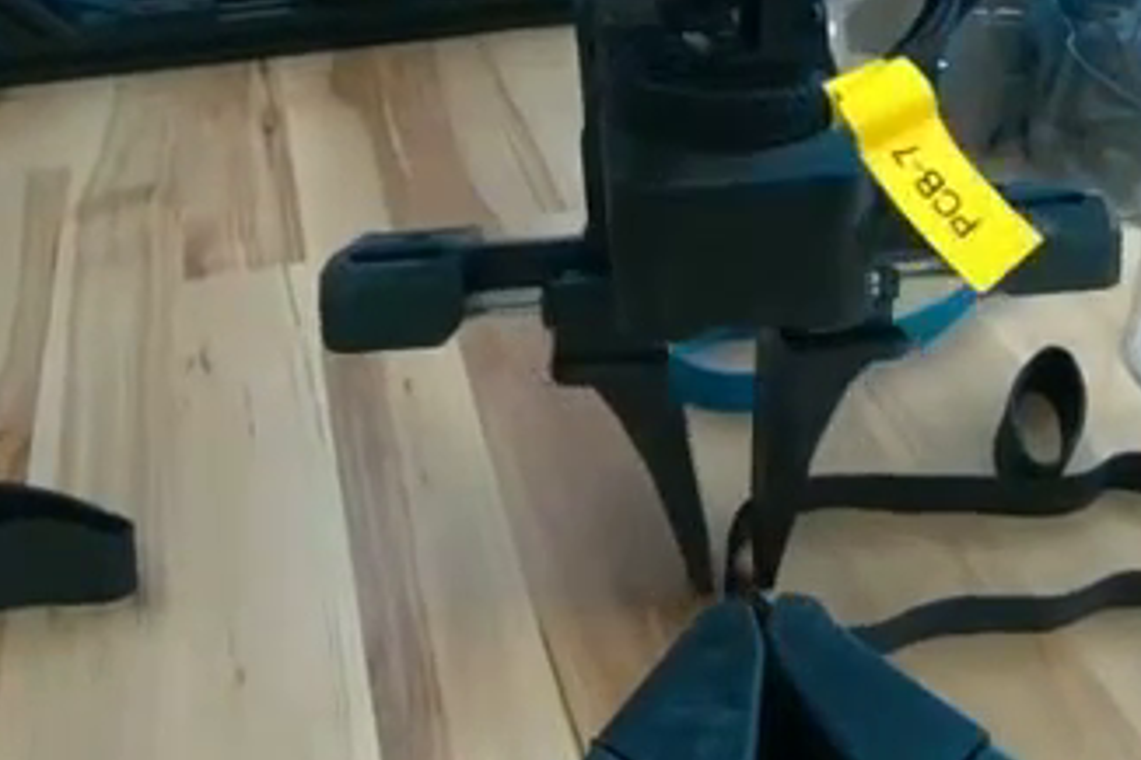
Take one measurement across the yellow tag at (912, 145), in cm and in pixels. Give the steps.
True size ≈ 4.7 cm
Edge pixels: (858, 70), (1004, 272)
Size in pixels = √((1004 − 858)² + (272 − 70)²) = 249 px
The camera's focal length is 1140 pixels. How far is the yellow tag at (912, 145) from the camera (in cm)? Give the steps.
Distance = focal length × true size / size in pixels = 1140 × 4.7 / 249 = 21.5 cm
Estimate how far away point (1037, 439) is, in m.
0.342
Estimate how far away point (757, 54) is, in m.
0.228
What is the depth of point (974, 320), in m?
0.395
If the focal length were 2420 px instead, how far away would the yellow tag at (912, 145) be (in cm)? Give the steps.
Distance = focal length × true size / size in pixels = 2420 × 4.7 / 249 = 45.7 cm
